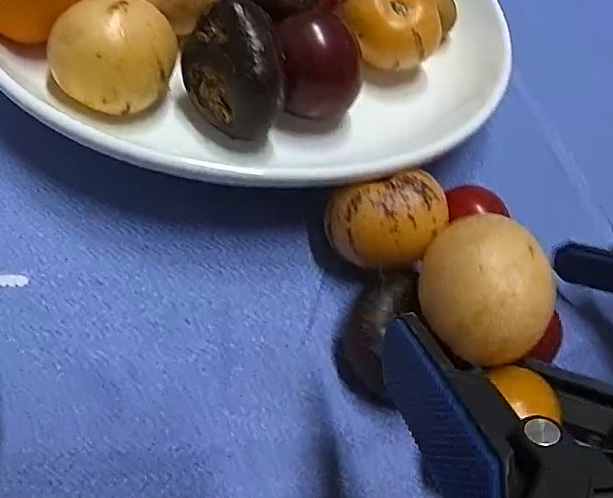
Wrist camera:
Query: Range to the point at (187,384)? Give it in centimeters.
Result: 15.2cm
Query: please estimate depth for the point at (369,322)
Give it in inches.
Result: 6.2in
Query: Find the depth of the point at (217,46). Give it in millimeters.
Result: 161mm
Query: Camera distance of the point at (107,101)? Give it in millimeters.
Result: 164mm
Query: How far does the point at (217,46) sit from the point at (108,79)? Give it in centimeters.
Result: 3.8cm
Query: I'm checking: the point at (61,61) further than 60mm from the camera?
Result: yes
